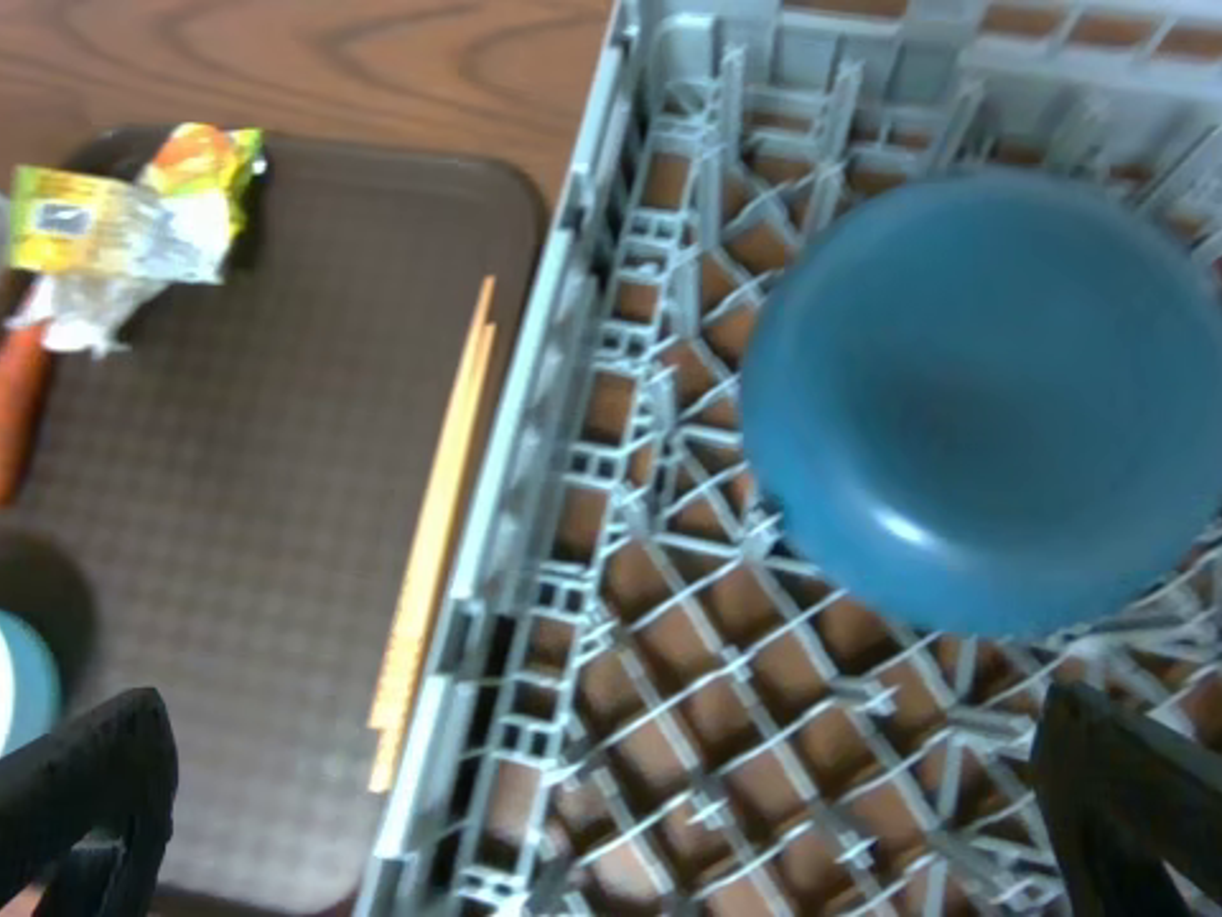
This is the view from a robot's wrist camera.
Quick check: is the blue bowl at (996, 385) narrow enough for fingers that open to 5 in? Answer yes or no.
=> no
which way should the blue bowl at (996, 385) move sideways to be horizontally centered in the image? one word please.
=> left
